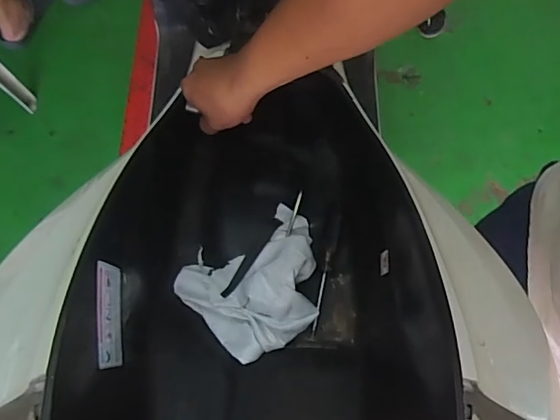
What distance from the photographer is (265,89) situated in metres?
0.480

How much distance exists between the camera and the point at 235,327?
58.4 cm

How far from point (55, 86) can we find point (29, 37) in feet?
0.550

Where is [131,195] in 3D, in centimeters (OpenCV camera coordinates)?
(-20.0, -2.0, 63.5)

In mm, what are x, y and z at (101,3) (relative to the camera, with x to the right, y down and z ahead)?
(-578, -671, 1529)

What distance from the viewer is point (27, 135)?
4.482ft

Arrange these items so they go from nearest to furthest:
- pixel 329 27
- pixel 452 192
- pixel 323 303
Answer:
pixel 329 27 < pixel 323 303 < pixel 452 192

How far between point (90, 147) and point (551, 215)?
4.267 ft

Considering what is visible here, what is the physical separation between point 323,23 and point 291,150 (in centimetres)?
34.9

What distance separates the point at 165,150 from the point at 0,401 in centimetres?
39.6

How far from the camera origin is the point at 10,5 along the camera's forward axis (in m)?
1.384

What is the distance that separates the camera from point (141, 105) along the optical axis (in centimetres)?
127.7

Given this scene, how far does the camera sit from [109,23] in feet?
5.045

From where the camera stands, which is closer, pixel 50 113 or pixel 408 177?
pixel 408 177

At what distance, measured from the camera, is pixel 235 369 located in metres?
0.550

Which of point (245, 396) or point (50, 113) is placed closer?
point (245, 396)

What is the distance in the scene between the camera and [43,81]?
1439 millimetres

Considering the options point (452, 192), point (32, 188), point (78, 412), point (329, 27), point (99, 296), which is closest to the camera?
point (329, 27)

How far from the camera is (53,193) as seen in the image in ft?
4.349

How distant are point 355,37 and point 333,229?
31.8 cm

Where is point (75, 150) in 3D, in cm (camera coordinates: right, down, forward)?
(-61.0, -17.6, 140.7)

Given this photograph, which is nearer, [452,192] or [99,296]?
[99,296]

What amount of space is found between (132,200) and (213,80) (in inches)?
8.97
